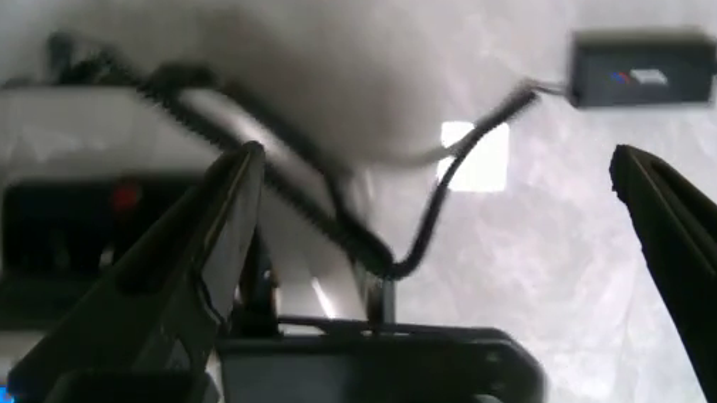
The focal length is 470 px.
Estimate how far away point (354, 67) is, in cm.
67.6
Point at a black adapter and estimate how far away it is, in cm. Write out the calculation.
Pixel: (638, 67)
Edges: (643, 29), (645, 103)
Apparent span = √((645 - 643)² + (103 - 29)²) = 74 px
Actual span ≈ 10.6 cm
Distance from the camera = focal length · actual span / apparent span = 470 · 10.6 / 74 = 67.3 cm
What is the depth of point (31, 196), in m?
0.483
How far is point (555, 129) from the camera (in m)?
0.693
